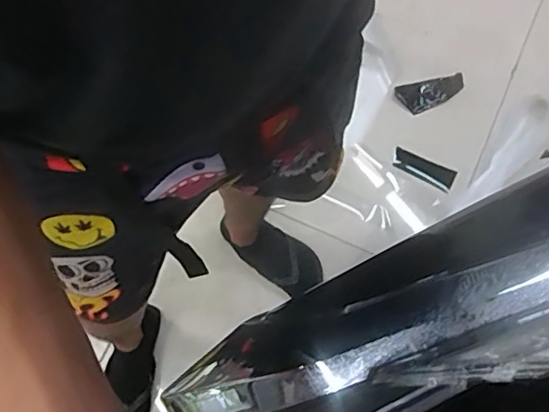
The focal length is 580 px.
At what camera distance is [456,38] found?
1511mm

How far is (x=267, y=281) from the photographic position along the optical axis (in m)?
1.358

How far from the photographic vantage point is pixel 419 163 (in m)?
1.439

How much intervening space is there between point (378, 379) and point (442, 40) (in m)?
1.309

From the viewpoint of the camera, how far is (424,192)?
1.419m

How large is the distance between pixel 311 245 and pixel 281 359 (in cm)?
89.5

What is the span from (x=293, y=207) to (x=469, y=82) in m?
0.566

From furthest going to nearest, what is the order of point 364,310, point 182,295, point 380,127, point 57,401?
point 380,127, point 182,295, point 364,310, point 57,401

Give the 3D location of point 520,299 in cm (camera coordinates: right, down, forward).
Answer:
(16.0, 6.1, 37.1)

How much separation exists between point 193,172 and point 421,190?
100.1 centimetres

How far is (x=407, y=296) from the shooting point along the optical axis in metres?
0.413

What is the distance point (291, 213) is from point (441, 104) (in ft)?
1.591

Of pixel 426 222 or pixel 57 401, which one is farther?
pixel 426 222

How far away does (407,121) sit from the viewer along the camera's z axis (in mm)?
1462

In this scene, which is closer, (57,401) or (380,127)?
(57,401)

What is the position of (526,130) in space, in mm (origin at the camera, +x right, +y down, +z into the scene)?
(621, -186, 1409)

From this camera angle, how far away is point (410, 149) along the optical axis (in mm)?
1448

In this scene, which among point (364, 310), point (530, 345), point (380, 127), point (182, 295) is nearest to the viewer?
point (530, 345)

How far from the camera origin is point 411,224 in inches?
54.85

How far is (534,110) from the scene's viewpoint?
1442 mm

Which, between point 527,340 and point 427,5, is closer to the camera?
point 527,340

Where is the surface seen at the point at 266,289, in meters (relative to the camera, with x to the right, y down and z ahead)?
(-0.018, 0.192, 1.347)

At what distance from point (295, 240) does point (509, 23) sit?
33.50 inches
